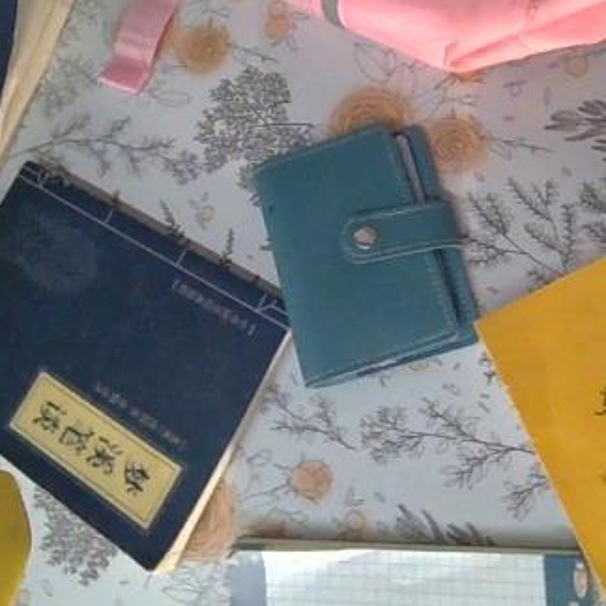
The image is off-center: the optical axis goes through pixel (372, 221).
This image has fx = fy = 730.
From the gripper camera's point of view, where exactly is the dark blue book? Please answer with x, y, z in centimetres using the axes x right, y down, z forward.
-13.9, 7.2, 35.2
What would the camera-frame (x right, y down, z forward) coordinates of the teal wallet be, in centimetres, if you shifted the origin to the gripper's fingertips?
-0.3, -2.3, 22.3
